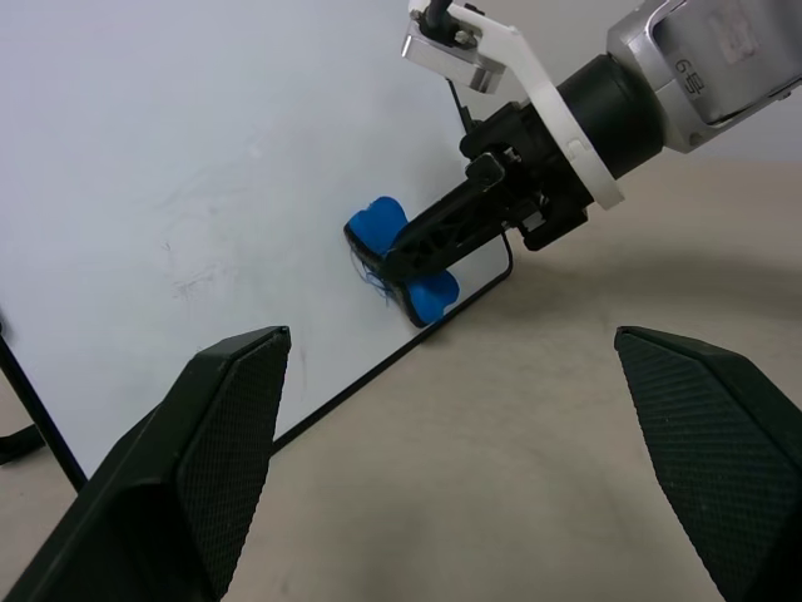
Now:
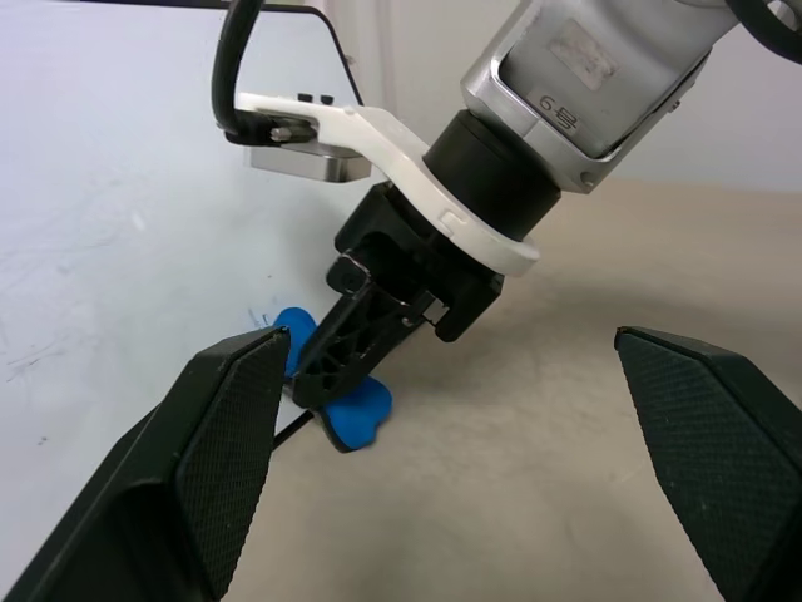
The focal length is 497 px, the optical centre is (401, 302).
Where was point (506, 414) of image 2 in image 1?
[583, 366]
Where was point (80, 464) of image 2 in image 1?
hidden
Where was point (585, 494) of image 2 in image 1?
hidden
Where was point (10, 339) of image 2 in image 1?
[173, 262]
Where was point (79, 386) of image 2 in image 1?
[226, 308]
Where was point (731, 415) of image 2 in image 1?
on the gripper
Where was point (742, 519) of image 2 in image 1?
on the gripper
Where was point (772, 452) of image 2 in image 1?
on the gripper
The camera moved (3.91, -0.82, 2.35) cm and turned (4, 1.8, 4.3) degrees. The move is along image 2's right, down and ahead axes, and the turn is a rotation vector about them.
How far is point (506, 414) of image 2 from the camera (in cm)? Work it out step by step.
Match in image 1: (583, 366)
Lens distortion: small
Without the rotation = (583, 366) rotated by (-4, -1.8, -4.3) degrees = (573, 387)
Shift in x = 573 - 506 = 67 px
Pixels from centre = 573 - 401 = 172 px
Depth = (focal length * move right - pixels from centre * move ahead) / shift = (497 * 3.91 - 172 * 2.35) / 67 = (1943.27 - 404.2) / 67 = 1539.07 / 67 = 23.0 cm
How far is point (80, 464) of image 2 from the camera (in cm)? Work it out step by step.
Match in image 1: hidden, so can't triangulate
Depth by eye: about 16.9 cm
